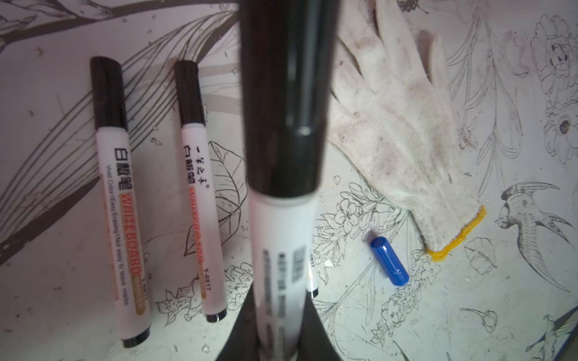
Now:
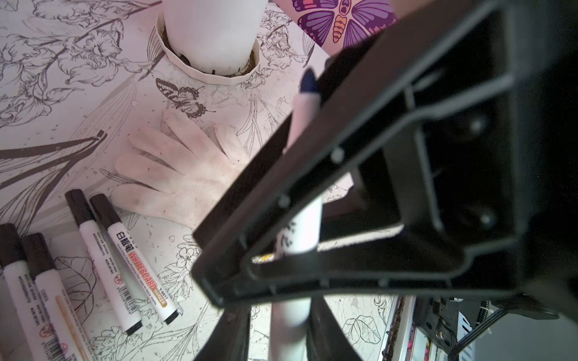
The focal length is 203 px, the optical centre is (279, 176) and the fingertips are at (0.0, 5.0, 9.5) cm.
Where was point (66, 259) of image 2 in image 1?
[220, 149]
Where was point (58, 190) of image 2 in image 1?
[225, 45]
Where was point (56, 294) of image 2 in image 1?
[211, 189]
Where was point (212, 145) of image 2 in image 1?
[419, 64]
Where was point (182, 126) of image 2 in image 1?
[390, 14]
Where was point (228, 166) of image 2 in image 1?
[436, 108]
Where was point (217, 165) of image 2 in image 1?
[418, 99]
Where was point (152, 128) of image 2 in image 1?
[351, 2]
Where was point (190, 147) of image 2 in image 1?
[391, 54]
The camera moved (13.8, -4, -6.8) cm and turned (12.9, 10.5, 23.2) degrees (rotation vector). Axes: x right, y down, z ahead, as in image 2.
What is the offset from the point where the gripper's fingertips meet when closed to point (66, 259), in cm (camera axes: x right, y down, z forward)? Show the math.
Same point in image 1: (220, 149)
Lens distortion: small
With the camera's turn undone = (220, 149) rotated by (-12.9, -10.5, -23.2) degrees = (180, 229)
Parallax in x = 180 − 66 = 114 px
Pixels from centre = 180 − 279 = -99 px
Depth = (focal length × move right − pixels from centre × move ahead) ÷ parallax = (203 × 13.8 − (-99) × (-6.8)) ÷ 114 = (2801.4 − 673.2) ÷ 114 = 2128.2 ÷ 114 = 18.7 cm
Right of the camera ≈ -19.6 cm
Down from the camera ≈ 7.2 cm
Offset = (right, down, depth) − fingertips = (-19.6, 7.2, 18.7) − (0.0, 5.0, 9.5) = (-19.6, 2.2, 9.2) cm
Is that point where the fingertips would close? no
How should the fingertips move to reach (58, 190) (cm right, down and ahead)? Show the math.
Same point in image 1: (225, 45)
Lens distortion: small
With the camera's turn undone = (225, 45) rotated by (-12.9, -10.5, -23.2) degrees = (152, 131)
Parallax in x = 152 − 58 = 94 px
Pixels from centre = 152 − 279 = -127 px
Depth = (focal length × move right − pixels from centre × move ahead) ÷ parallax = (203 × 13.8 − (-127) × (-6.8)) ÷ 94 = (2801.4 − 863.6) ÷ 94 = 1937.8 ÷ 94 = 20.6 cm
Right of the camera = (x − centre x) × depth ÷ focal length = (58 − 279) × 20.6 ÷ 203 = -22.4 cm
Down from the camera = (y − centre y) × depth ÷ focal length = (190 − 176) × 20.6 ÷ 203 = 1.4 cm
Offset = (right, down, depth) − fingertips = (-22.4, 1.4, 20.6) − (0.0, 5.0, 9.5) = (-22.4, -3.6, 11.1) cm
Is that point where the fingertips would close? no
